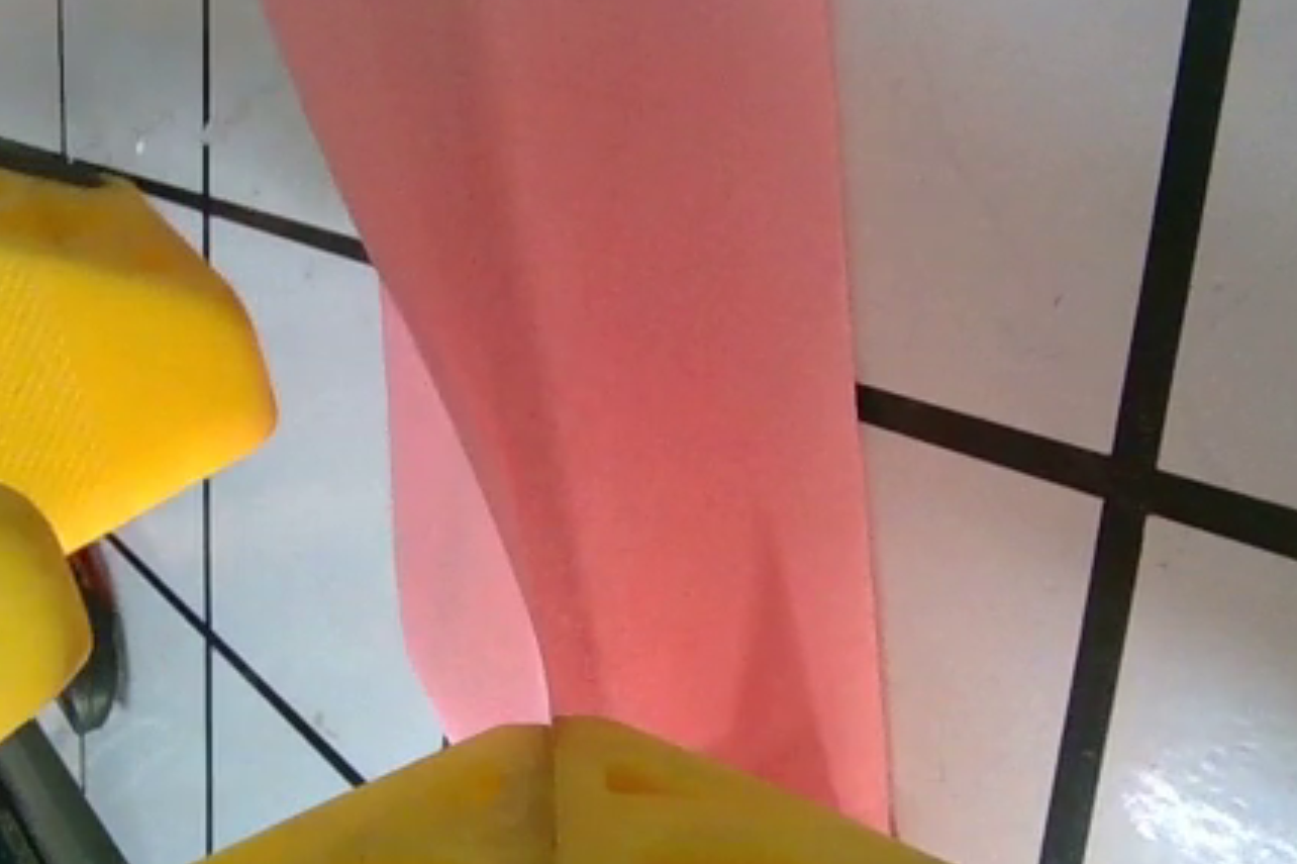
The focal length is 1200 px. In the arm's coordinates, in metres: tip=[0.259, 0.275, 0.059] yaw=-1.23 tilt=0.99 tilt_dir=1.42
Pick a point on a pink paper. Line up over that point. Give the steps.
Pink paper: at (589, 165)
Where the gripper would land: (925, 661)
Offset right in the picture: about -0.037 m
Offset up in the picture: about 0.054 m
Picture right, in the arm's axes = (cos(yaw), sin(yaw)) = (cos(-1.23), sin(-1.23)) = (0.334, -0.942)
Picture up, in the arm's axes = (-sin(yaw), cos(yaw)) = (0.942, 0.334)
Move = offset right * picture right + offset up * picture up = -0.037 * (0.334, -0.942) + 0.054 * (0.942, 0.334) = (0.039, 0.053) m
Goal = tip + move = (0.259, 0.275) + (0.039, 0.053) = (0.298, 0.328) m
Length of the move = sqrt(0.039^2 + 0.053^2) = 0.066 m
Lined up already (within 0.02 m)? 0.066 >= 0.02, so no
